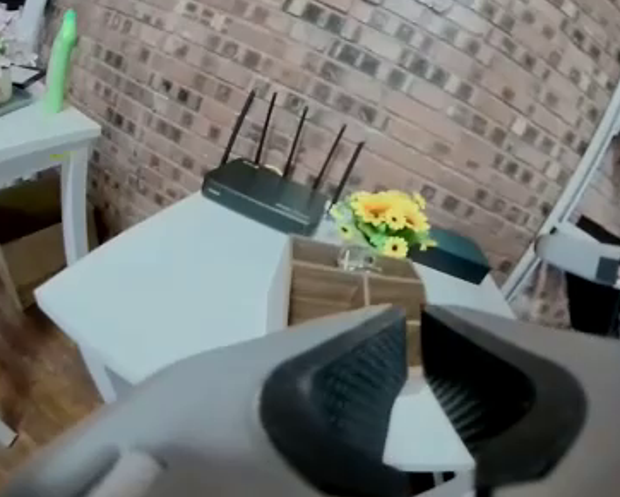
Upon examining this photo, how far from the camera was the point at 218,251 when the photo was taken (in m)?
0.438

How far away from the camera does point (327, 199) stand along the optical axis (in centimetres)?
62.9

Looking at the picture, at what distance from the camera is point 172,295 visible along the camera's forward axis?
34.5cm

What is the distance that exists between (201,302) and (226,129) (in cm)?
54.3

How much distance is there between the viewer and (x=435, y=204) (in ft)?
2.193

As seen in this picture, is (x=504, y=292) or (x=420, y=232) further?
(x=504, y=292)

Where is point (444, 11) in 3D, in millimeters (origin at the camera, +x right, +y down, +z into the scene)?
(298, -588, 404)

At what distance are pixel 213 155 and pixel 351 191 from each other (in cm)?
42.8

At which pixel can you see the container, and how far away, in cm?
[348, 283], 32.4 cm

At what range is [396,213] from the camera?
0.416 m

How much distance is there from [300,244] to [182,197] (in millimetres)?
674

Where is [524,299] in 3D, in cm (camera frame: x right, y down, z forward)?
(75.7, 23.8, 75.5)

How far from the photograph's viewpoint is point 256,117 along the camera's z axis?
67.4cm

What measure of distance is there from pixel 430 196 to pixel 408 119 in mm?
230

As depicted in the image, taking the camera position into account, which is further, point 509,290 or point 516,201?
point 509,290

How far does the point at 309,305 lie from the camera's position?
1.119 feet

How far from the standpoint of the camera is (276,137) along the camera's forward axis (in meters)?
0.688
